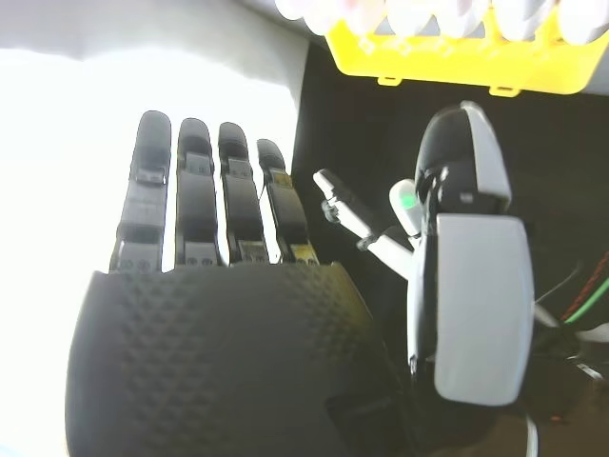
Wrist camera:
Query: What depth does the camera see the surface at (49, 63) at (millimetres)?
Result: Estimated at 282 millimetres.
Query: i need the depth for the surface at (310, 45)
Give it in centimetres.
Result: Around 53.5 centimetres.
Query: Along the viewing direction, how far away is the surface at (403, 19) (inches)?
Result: It's roughly 9.8 inches from the lens.
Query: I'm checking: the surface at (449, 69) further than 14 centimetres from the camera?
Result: yes
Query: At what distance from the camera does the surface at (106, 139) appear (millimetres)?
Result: Close to 331 millimetres.
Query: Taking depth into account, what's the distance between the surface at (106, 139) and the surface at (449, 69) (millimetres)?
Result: Just about 390 millimetres.
